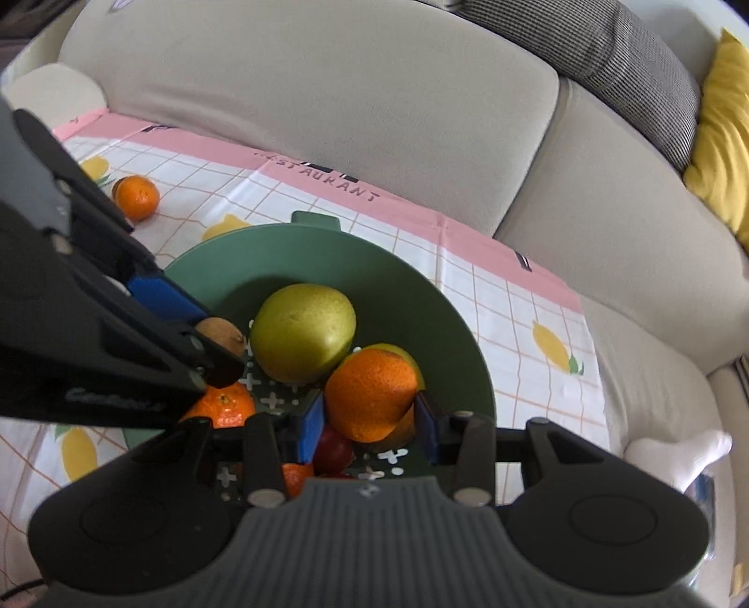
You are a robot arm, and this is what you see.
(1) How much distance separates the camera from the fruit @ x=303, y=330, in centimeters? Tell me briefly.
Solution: From the lens, the fruit @ x=303, y=330 is about 20.1 centimeters away.
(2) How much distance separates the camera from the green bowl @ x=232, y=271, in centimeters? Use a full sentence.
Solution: From the lens, the green bowl @ x=232, y=271 is about 21.1 centimeters away.
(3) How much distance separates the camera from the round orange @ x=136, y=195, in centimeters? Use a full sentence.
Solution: From the lens, the round orange @ x=136, y=195 is about 25.4 centimeters away.
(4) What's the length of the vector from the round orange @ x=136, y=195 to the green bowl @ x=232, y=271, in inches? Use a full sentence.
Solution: A straight line from the round orange @ x=136, y=195 to the green bowl @ x=232, y=271 would be 6.1 inches long.
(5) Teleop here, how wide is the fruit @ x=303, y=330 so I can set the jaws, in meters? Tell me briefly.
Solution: The fruit @ x=303, y=330 is roughly 0.062 meters across.
